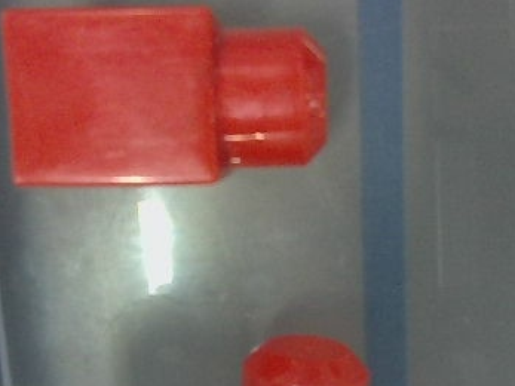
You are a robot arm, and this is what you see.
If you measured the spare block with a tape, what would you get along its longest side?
56 millimeters

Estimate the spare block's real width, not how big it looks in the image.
30 millimeters

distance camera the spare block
118 millimeters

